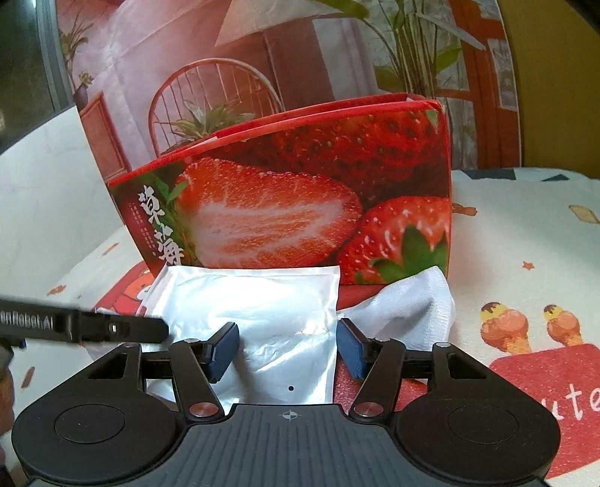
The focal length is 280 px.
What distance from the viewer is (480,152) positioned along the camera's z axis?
0.453 m

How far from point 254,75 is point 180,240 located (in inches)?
18.92

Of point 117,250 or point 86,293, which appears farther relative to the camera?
point 117,250

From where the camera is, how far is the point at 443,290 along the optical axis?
124 mm

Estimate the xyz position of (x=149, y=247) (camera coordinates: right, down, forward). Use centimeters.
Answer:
(-15.4, -1.5, 28.2)

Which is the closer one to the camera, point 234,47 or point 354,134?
point 354,134

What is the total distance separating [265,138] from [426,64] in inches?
18.67

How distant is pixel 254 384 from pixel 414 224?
140 millimetres

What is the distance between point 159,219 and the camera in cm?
25.0

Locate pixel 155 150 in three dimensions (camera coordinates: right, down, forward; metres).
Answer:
(-0.401, -0.333, 0.723)

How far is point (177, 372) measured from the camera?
0.234ft

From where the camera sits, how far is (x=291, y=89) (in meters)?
0.524

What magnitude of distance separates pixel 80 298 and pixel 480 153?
2.587ft

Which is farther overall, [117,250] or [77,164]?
[77,164]

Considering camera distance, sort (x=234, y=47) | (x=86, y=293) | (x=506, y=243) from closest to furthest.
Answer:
1. (x=506, y=243)
2. (x=86, y=293)
3. (x=234, y=47)

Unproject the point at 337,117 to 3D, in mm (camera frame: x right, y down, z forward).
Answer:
(29, -85, 149)

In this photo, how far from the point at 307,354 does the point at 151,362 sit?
0.257ft

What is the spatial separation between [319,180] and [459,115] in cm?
47.8

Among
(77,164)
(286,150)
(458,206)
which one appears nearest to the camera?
(286,150)

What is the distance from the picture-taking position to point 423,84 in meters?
0.427

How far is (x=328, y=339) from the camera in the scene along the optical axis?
138 millimetres

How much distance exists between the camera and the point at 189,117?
633 millimetres

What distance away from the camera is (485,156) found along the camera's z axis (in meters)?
0.452
